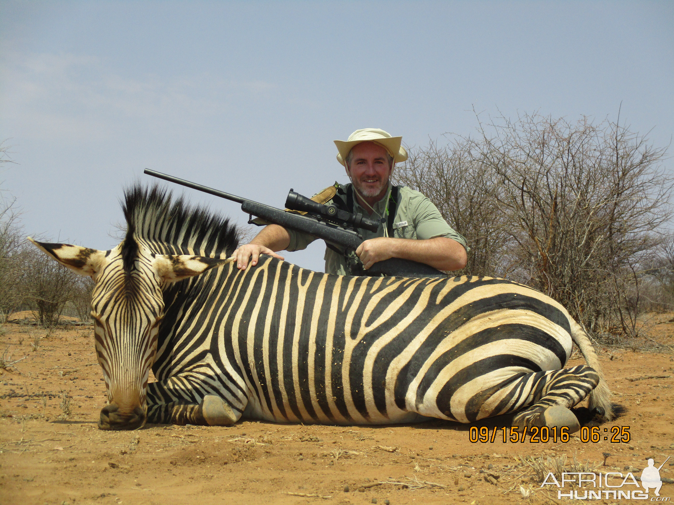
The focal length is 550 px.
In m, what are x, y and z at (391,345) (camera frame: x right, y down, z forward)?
(0.36, 0.61, 3.60)

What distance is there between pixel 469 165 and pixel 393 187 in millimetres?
5639

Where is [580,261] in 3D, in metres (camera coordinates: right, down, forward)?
(3.46, 0.13, 7.84)

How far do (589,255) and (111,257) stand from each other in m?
6.58

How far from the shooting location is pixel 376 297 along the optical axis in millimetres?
3816

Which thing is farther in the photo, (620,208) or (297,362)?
(620,208)

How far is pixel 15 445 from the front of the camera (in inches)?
113

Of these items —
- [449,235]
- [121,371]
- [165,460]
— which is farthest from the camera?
[449,235]

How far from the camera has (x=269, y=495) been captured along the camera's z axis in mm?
2287

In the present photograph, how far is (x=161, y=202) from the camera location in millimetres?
4223

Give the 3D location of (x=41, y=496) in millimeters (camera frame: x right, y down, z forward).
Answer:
(-1159, 955, 2160)

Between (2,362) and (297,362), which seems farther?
(2,362)

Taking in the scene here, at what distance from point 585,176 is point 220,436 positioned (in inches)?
276

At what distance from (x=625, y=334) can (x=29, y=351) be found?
8550 mm

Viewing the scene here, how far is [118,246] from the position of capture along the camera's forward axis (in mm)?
3646

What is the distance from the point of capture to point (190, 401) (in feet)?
12.0

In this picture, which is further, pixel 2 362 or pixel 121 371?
pixel 2 362

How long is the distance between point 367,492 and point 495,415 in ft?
4.39

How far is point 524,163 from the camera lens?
842 centimetres

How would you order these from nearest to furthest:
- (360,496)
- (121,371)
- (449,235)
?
(360,496) → (121,371) → (449,235)

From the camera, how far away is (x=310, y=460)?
2824mm

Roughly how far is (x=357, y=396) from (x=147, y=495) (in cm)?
165

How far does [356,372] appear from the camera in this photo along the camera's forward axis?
3609 mm
